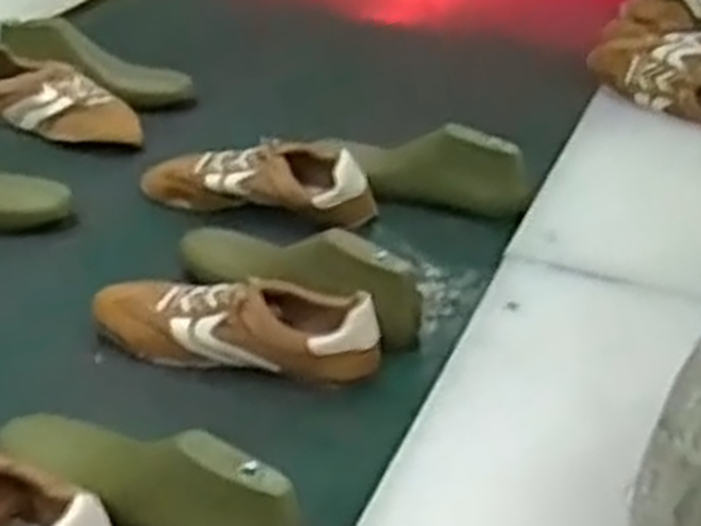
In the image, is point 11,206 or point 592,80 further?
point 592,80

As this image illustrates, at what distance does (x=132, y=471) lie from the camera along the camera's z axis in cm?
84.0

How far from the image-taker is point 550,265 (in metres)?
1.13

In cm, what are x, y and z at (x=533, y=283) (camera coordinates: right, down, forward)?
(18.6, 2.1, 109.7)

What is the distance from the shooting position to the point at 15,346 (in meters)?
1.10

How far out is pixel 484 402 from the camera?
94.7 centimetres

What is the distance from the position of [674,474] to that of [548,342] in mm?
350

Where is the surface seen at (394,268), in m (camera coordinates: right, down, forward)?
(0.043, 0.006, 1.055)

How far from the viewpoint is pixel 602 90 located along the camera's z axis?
59.68 inches

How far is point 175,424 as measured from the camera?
3.414ft

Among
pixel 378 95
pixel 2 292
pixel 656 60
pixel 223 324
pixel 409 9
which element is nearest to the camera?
pixel 223 324

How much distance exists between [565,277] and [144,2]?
939mm

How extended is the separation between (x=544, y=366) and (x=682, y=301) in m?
0.15

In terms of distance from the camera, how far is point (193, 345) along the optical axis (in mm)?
1029

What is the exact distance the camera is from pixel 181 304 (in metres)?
1.05

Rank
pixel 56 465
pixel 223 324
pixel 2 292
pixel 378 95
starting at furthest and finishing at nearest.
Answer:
pixel 378 95 → pixel 2 292 → pixel 223 324 → pixel 56 465

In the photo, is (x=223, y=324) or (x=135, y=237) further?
(x=135, y=237)

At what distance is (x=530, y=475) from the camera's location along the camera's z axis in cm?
86.3

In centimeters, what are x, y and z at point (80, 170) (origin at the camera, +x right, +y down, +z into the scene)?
(-33.4, -11.5, 139.4)

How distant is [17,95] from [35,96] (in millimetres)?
25

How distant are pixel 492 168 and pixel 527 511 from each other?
536 mm

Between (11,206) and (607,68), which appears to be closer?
(11,206)

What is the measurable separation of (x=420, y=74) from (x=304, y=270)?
1.983ft
